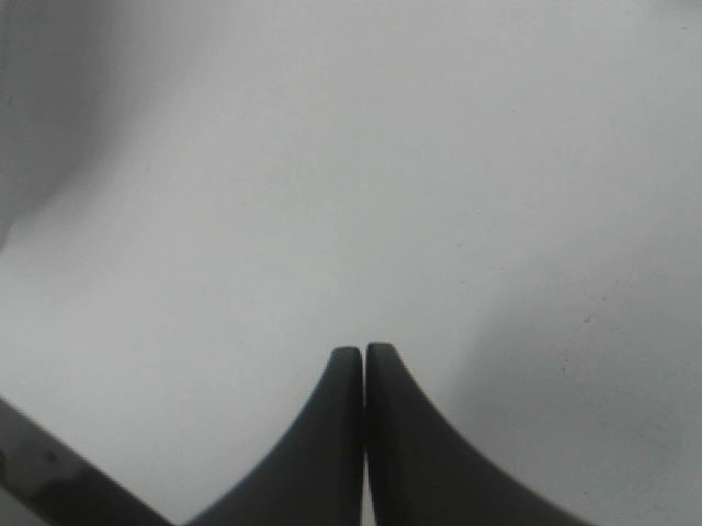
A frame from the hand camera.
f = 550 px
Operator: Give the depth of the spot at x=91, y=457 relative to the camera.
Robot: 9.2in
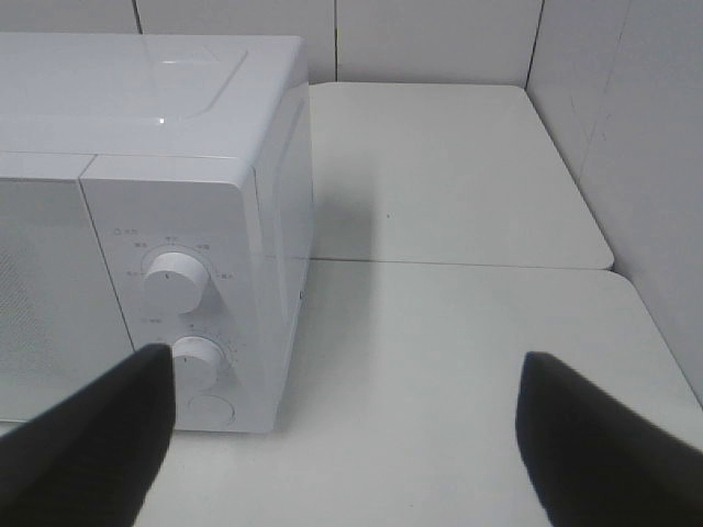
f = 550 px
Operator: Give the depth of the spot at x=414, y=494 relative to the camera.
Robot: 16.5in
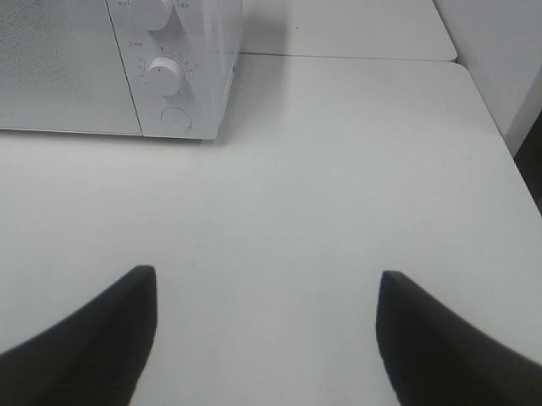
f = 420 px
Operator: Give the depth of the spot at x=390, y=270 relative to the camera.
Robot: 16.1in
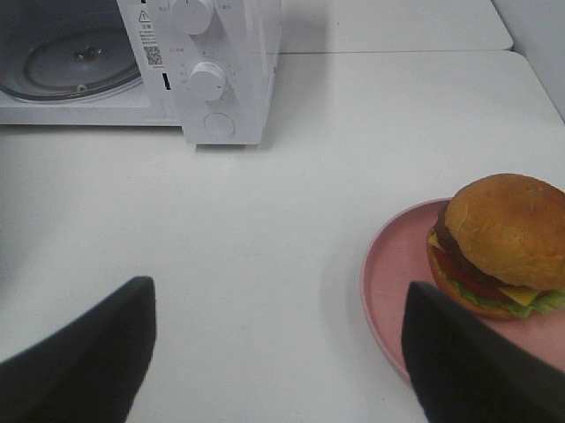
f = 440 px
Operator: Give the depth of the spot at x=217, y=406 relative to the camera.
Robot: 13.3in
